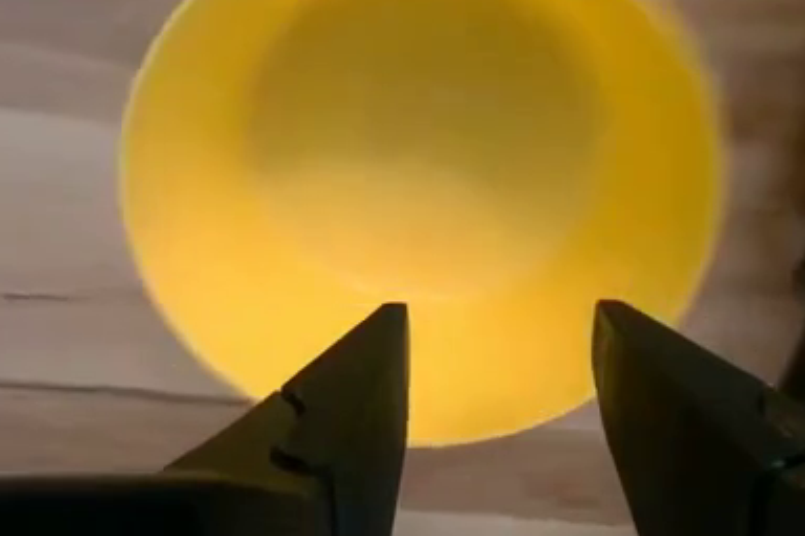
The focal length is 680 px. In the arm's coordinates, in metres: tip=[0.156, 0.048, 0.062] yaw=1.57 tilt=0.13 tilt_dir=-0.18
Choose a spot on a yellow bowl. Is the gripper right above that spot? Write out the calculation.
Yellow bowl: pixel (420, 116)
Spot straight below the gripper: (491, 146)
Error right in the image ≈ -0.019 m
Error up in the image ≈ 0.009 m
Image right, in the arm's axes = (cos(yaw), sin(yaw)) = (cos(1.57), sin(1.57)) = (0.001, 1.000)
Image up, in the arm's axes = (-sin(yaw), cos(yaw)) = (-1.000, 0.001)
Move = error right * image right + error up * image up = -0.019 * (0.001, 1.000) + 0.009 * (-1.000, 0.001) = (-0.009, -0.019) m
Goal = tip + move = (0.156, 0.048) + (-0.009, -0.019) = (0.147, 0.029) m
Distance to move = sqrt((-0.009)^2 + (-0.019)^2) = 0.021 m
Lined up (within 0.02 m)? 0.021 >= 0.02, so no
